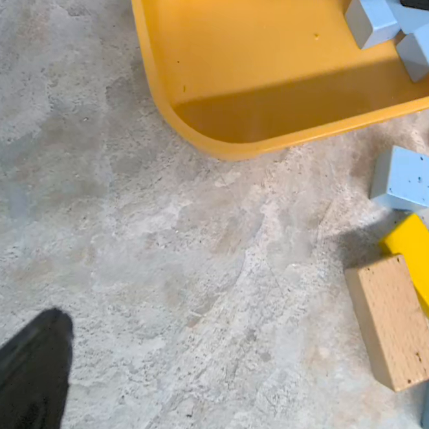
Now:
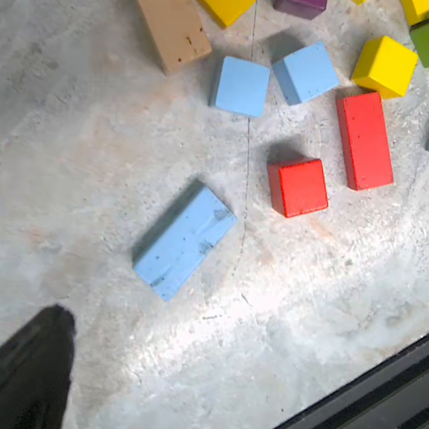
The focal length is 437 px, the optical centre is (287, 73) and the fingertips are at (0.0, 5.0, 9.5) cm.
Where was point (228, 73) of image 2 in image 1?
out of view
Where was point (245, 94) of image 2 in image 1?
out of view
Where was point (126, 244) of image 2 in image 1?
out of view
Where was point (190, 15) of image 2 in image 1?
[419, 325]
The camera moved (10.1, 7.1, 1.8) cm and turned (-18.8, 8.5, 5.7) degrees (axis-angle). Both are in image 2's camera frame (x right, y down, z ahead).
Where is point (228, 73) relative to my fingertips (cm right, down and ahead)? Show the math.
Same point in image 1: out of view, so can't triangulate
Depth by eye ≈ 26.3 cm
Right of the camera = (x - centre x) * depth / focal length = (228 - 287) * 26.3 / 437 = -3.6 cm
Down from the camera = (y - centre y) * depth / focal length = (73 - 73) * 26.3 / 437 = 0.0 cm
Offset = (right, down, depth) - fingertips = (-3.6, 0.0, 26.3) - (0.0, 5.0, 9.5) = (-3.6, -5.0, 16.8) cm
Between the fingers? no
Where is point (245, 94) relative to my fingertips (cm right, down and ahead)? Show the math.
Same point in image 1: out of view, so can't triangulate
Depth by eye ≈ 26.5 cm
Right of the camera = (x - centre x) * depth / focal length = (245 - 287) * 26.5 / 437 = -2.5 cm
Down from the camera = (y - centre y) * depth / focal length = (94 - 73) * 26.5 / 437 = 1.3 cm
Offset = (right, down, depth) - fingertips = (-2.5, 1.3, 26.5) - (0.0, 5.0, 9.5) = (-2.5, -3.7, 17.0) cm
Between the fingers? no
